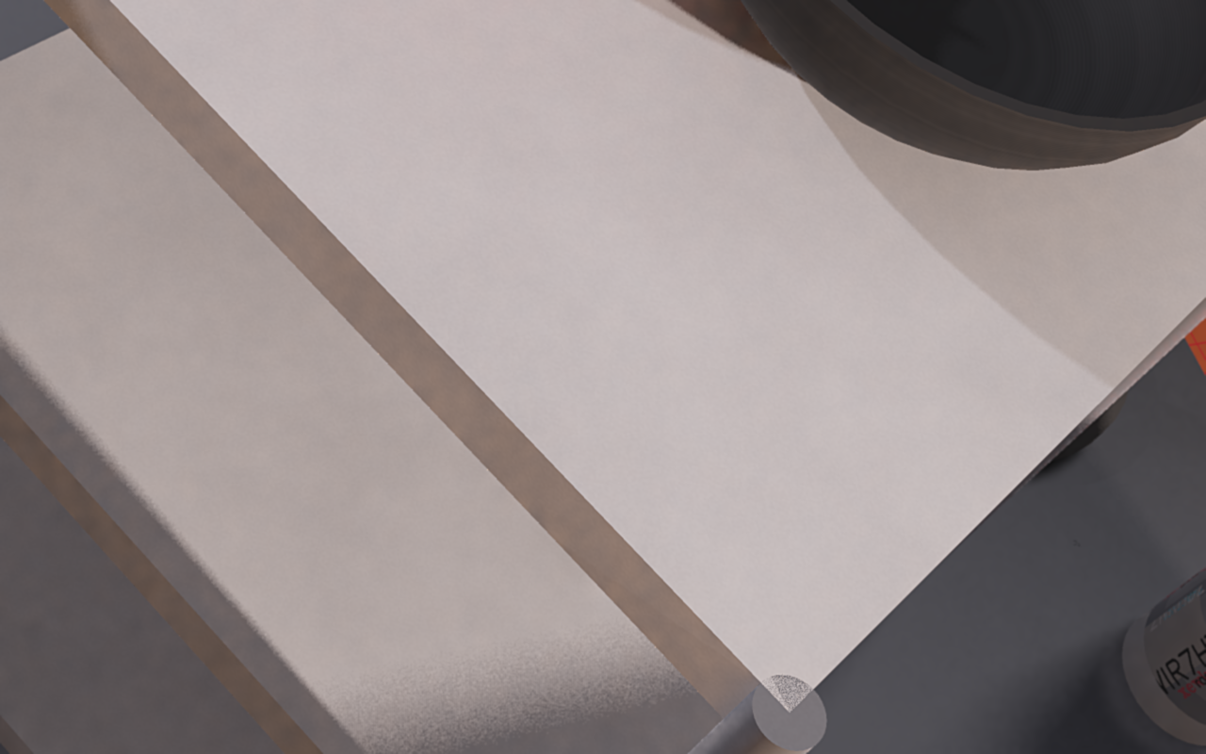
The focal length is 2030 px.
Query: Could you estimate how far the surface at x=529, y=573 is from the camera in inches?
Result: 20
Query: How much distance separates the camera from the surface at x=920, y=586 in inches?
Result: 30
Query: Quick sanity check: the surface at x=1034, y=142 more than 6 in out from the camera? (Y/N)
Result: Y.
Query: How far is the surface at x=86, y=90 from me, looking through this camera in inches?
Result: 21
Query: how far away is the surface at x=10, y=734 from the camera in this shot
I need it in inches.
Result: 23
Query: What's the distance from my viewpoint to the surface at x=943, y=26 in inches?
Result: 17
